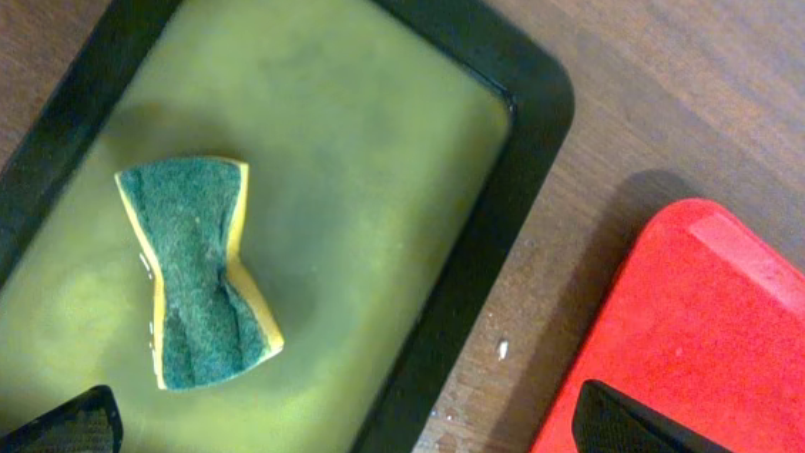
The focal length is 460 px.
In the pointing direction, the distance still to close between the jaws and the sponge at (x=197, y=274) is 8.8 centimetres.
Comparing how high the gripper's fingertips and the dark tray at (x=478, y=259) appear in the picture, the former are lower.
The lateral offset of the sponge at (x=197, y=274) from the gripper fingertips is 6.0 centimetres to the left.
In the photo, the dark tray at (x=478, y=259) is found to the right of the gripper.
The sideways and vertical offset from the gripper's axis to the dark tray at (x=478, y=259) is 6.1 centimetres to the right and 3.2 centimetres down.
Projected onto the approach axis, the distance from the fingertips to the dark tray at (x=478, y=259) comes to 12.7 centimetres.
